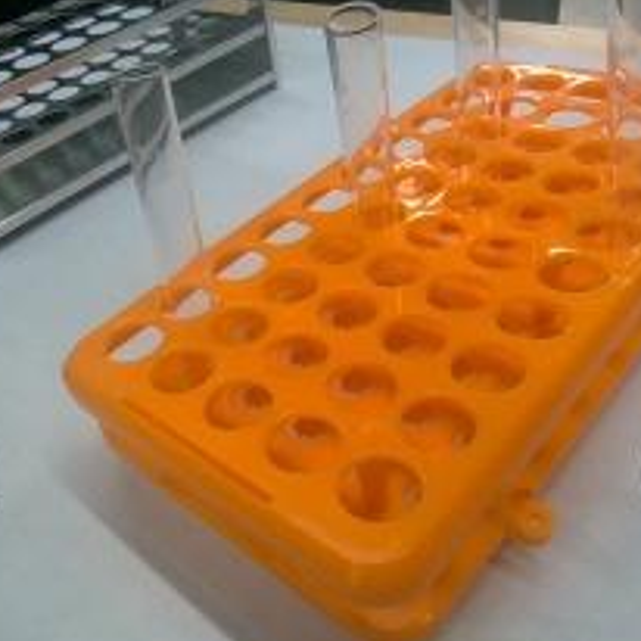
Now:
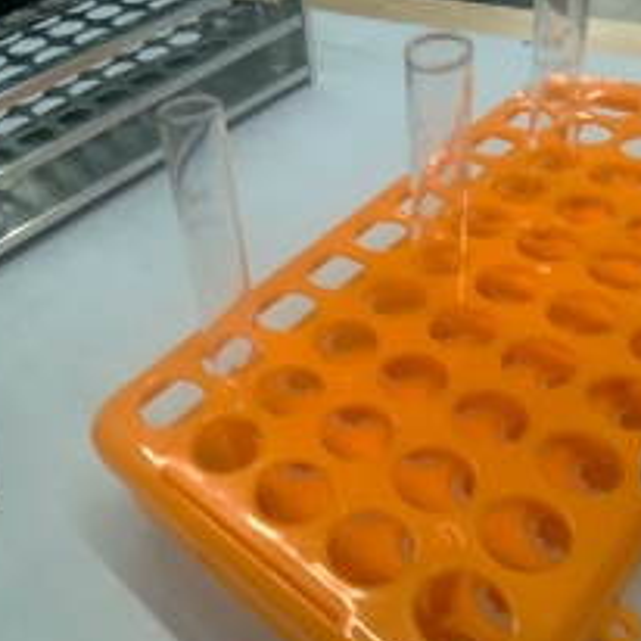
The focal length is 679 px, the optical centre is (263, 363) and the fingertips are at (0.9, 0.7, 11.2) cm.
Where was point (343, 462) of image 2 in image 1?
[283, 378]
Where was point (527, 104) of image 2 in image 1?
[459, 87]
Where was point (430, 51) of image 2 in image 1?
[344, 19]
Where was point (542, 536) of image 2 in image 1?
[457, 433]
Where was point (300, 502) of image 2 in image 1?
[244, 414]
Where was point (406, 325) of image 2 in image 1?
[344, 270]
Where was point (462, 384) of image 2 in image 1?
[389, 312]
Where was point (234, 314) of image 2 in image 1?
[190, 269]
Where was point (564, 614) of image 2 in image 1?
[466, 483]
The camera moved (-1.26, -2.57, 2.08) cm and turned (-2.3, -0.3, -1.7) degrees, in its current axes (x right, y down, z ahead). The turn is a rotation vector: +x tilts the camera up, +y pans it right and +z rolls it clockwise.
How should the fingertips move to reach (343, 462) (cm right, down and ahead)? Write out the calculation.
Match in image 1: (283, 378)
Lens distortion: small
Without the rotation = (283, 378) rotated by (2.3, 0.3, 1.7) degrees = (287, 351)
Disparity in y = 351 - 462 = -111 px
Pixels from centre = 351 - 363 = -12 px
Depth = (focal length × move down - pixels from centre × move ahead) / disparity = (679 × (-2.57) - (-12) × 2.08) / (-111) = (-1745.03 - (-24.96)) / (-111) = -1720.07 / (-111) = 15.5 cm
Right of the camera = (x - centre x) × depth / focal length = (343 - 263) × 15.5 / 679 = 1.8 cm
Down from the camera = (y - centre y) × depth / focal length = (462 - 363) × 15.5 / 679 = 2.3 cm
Offset = (right, down, depth) - fingertips = (1.8, 2.3, 15.5) - (0.9, 0.7, 11.2) = (0.9, 1.6, 4.3) cm
Between the fingers? no
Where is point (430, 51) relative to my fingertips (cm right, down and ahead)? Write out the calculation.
Match in image 1: (344, 19)
Lens distortion: small
Without the rotation = (344, 19) rotated by (2.3, 0.3, 1.7) degrees = (360, -14)
Disparity in x = 360 - 430 = -70 px
Pixels from centre = 360 - 263 = 97 px
Depth = (focal length × move right - pixels from centre × move ahead) / disparity = (679 × (-1.26) - 97 × 2.08) / (-70) = (-855.54 - 201.76) / (-70) = -1057.3 / (-70) = 15.1 cm
Right of the camera = (x - centre x) × depth / focal length = (430 - 263) × 15.1 / 679 = 3.7 cm
Down from the camera = (y - centre y) × depth / focal length = (51 - 363) × 15.1 / 679 = -6.9 cm
Offset = (right, down, depth) - fingertips = (3.7, -6.9, 15.1) - (0.9, 0.7, 11.2) = (2.8, -7.6, 3.9) cm
Between the fingers? no
